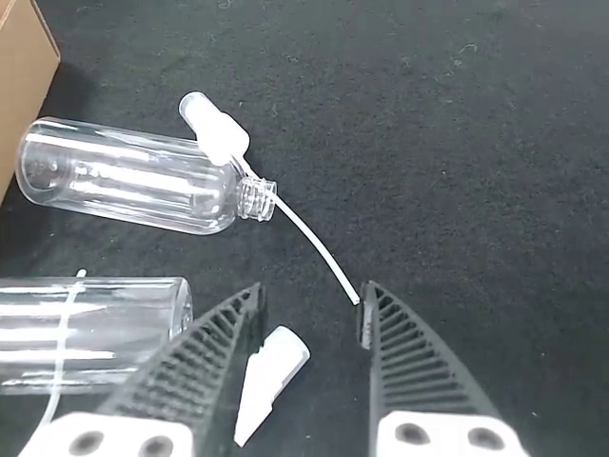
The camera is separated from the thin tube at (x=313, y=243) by 7.9 in.
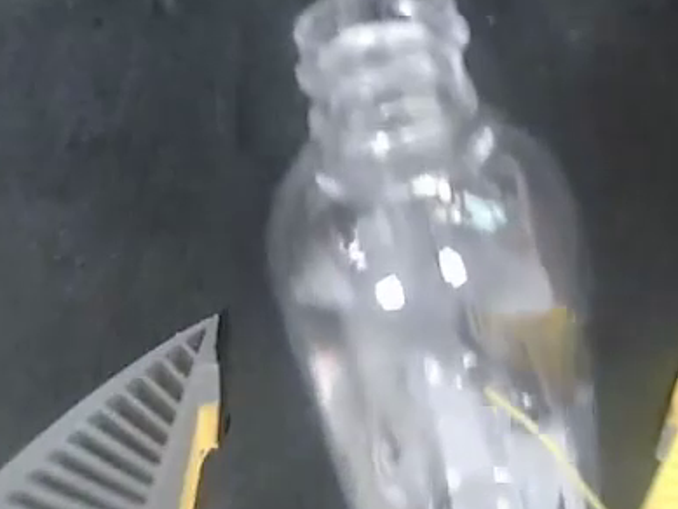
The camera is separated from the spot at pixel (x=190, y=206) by 5.1 in.
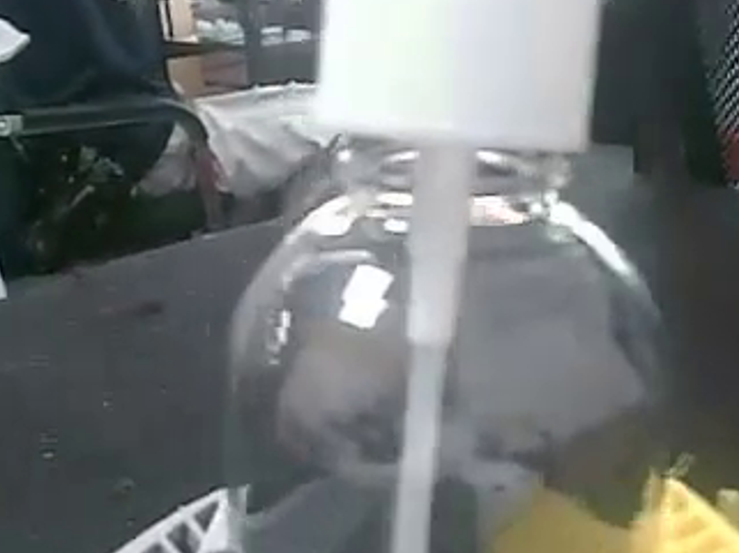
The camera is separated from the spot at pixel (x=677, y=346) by 12.2 in.
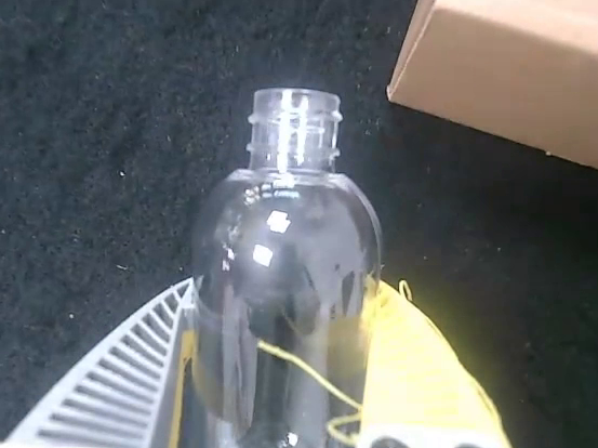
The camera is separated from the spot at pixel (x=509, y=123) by 5.6 in.
